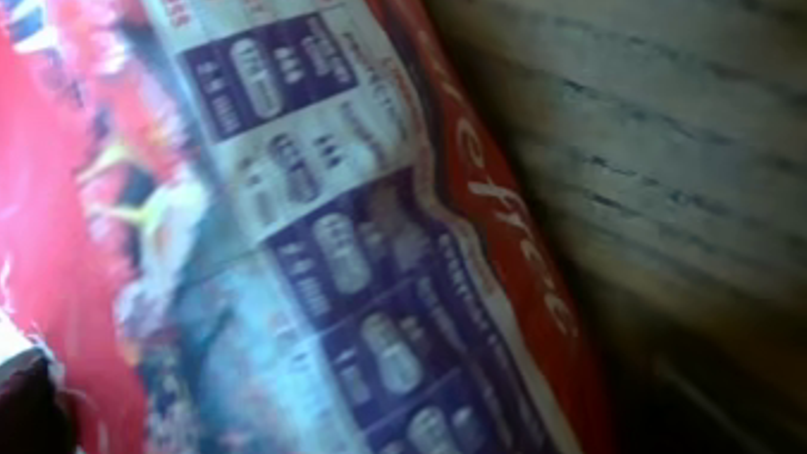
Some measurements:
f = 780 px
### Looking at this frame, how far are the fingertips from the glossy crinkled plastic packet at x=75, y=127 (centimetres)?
4.7 cm

